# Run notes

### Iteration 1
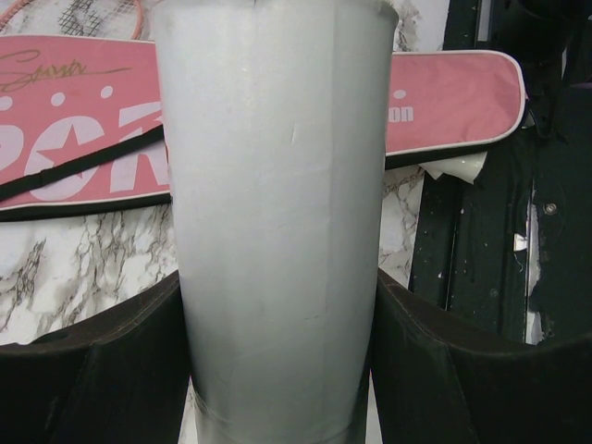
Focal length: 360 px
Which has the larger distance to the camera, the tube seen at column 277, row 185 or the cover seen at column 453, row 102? The cover
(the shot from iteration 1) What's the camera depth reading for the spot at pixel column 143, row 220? 37.7 cm
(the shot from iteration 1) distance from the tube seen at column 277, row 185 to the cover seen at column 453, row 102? 27.9 cm

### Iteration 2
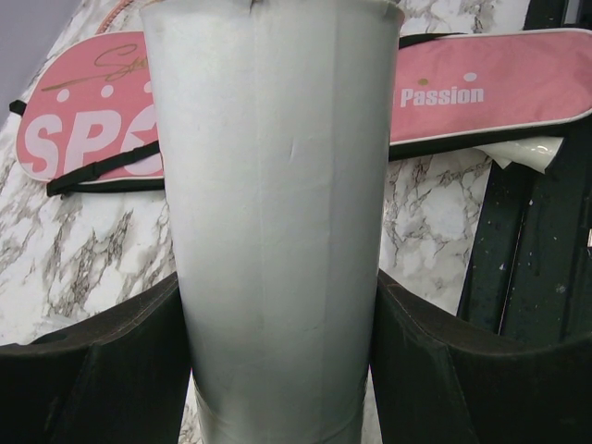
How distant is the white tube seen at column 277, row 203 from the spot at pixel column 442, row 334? 4.6 cm
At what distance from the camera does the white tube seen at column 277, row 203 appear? 7.8 cm
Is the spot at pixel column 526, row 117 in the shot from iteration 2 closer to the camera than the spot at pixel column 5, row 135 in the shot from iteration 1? Yes
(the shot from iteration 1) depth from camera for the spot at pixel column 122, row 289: 35.4 cm

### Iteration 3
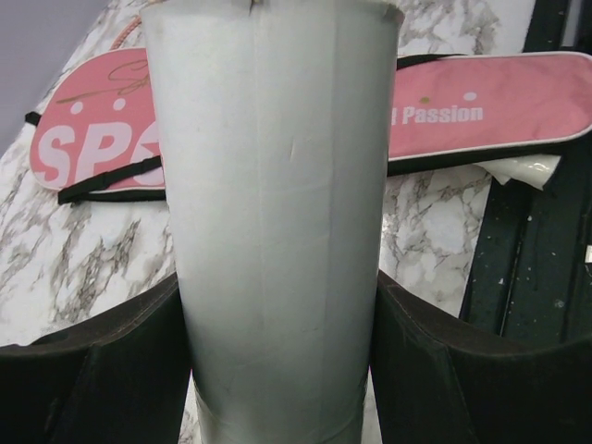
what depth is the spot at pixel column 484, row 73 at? 33.1 cm
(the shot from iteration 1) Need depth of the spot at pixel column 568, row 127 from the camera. 34.8 cm

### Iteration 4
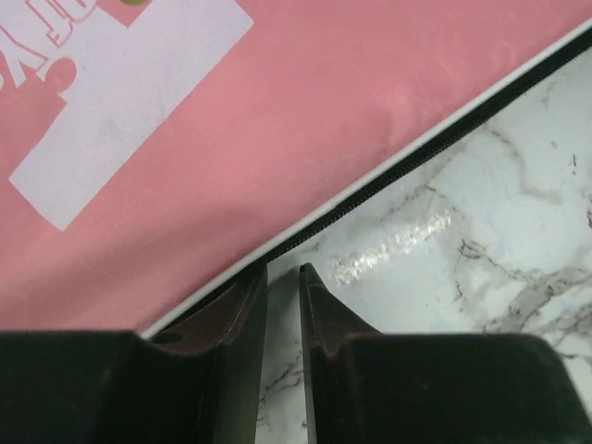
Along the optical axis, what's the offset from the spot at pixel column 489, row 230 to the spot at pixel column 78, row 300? -3.2 cm
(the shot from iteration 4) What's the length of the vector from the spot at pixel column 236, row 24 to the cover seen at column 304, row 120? 4.5 cm
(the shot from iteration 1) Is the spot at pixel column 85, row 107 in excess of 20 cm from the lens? Yes
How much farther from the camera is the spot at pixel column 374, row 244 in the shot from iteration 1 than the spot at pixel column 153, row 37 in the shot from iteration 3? 2.4 cm
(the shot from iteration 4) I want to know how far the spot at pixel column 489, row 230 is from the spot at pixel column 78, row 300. 18.0 cm
